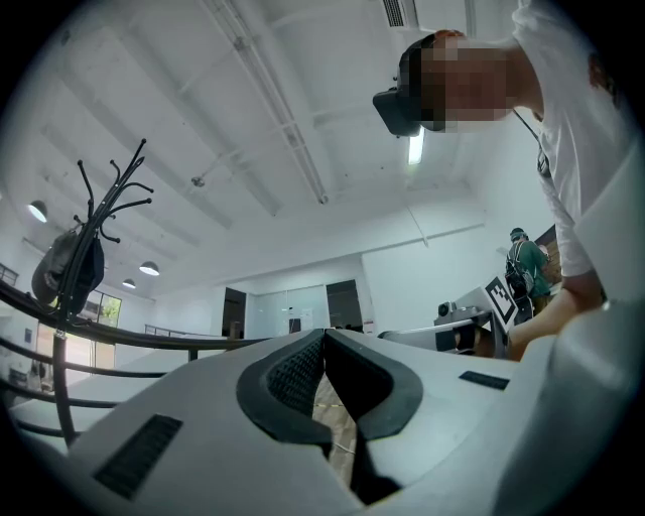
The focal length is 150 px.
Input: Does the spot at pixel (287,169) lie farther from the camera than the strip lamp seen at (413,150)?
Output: Yes
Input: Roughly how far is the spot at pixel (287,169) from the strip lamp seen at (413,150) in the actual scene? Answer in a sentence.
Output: It's about 2.47 meters.
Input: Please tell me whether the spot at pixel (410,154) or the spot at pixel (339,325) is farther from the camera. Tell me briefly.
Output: The spot at pixel (339,325).
